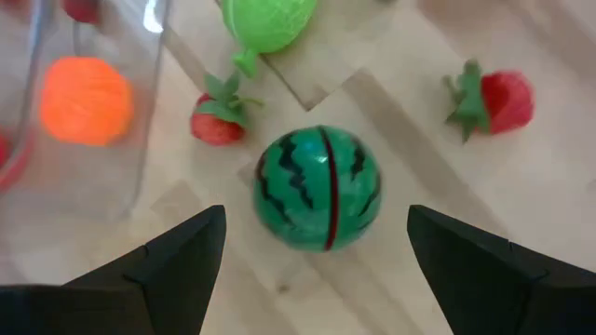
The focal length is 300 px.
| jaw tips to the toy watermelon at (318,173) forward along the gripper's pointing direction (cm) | 2.0 |
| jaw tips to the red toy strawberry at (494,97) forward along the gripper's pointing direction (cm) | 5.4 |
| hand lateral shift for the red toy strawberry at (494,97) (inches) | 3.4 right |
